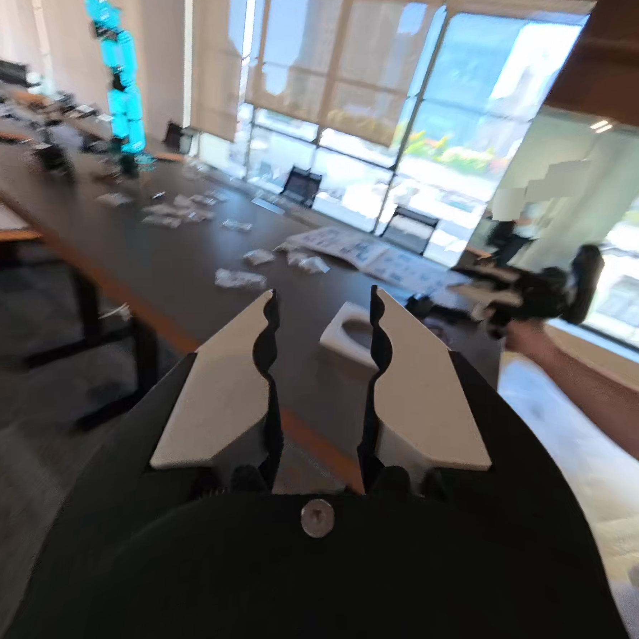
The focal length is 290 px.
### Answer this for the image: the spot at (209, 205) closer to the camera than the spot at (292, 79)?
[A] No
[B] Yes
[B] Yes

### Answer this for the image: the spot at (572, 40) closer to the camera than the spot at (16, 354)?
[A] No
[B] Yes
[A] No

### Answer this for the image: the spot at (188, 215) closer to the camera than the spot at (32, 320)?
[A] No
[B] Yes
[B] Yes

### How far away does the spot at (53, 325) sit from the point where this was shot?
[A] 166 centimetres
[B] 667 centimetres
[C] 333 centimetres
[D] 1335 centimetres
[A] 166 centimetres

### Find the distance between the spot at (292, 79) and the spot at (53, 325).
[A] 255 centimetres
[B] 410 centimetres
[B] 410 centimetres

